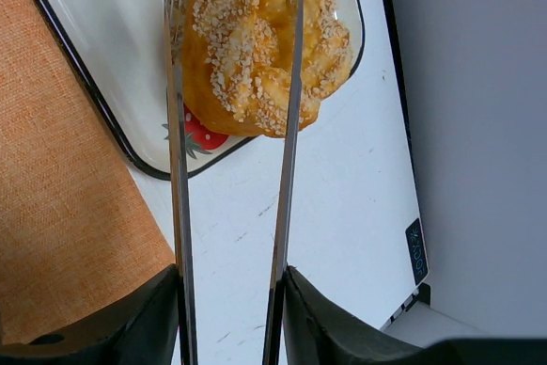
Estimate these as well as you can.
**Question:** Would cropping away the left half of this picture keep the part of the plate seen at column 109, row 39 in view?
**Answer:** No.

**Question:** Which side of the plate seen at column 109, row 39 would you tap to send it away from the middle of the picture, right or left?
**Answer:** Right.

